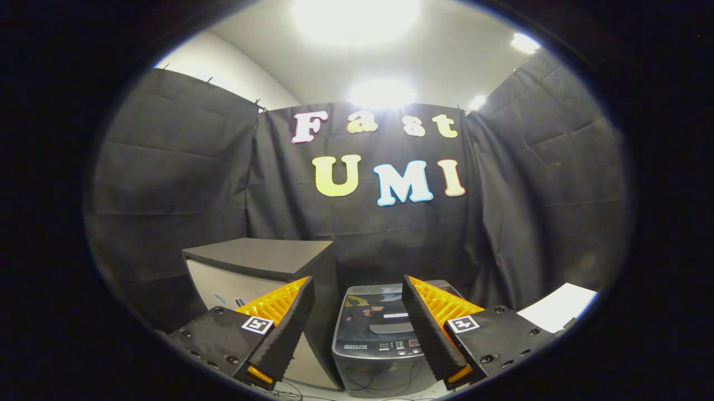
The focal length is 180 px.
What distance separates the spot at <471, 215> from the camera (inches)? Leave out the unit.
42.9

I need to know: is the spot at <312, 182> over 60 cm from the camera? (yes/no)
Yes

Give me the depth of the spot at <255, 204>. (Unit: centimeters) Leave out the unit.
99.2

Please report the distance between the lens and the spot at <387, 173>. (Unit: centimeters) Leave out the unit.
113.7

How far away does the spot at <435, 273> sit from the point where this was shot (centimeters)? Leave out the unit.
103.6

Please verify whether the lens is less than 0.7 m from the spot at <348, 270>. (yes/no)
No

